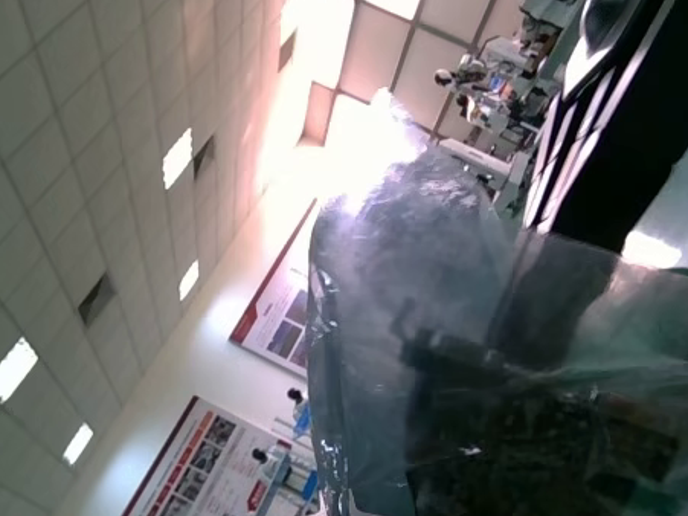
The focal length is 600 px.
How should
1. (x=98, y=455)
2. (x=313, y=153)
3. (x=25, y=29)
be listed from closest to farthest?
1. (x=25, y=29)
2. (x=98, y=455)
3. (x=313, y=153)

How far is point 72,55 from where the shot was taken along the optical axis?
4207mm

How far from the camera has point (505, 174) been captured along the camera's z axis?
690.3 cm

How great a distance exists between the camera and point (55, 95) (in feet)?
13.854

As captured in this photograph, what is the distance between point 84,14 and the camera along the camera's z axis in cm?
415.7

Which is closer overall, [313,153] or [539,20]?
[539,20]

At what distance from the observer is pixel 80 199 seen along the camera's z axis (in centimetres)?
506.4

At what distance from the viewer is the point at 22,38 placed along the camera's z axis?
145.65 inches

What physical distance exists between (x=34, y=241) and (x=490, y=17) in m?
6.222

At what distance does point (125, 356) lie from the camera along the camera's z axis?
7.481 meters

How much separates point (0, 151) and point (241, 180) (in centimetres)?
490.4

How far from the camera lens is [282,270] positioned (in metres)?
9.240

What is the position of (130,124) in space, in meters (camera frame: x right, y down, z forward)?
(-1.911, -1.192, 5.318)

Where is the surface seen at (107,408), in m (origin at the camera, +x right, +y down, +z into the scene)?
(-3.094, 1.964, 7.575)

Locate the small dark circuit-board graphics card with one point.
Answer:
(546,492)

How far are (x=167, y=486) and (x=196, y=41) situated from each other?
17.497 ft

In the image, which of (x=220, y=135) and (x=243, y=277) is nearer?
(x=220, y=135)

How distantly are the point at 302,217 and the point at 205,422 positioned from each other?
3598mm
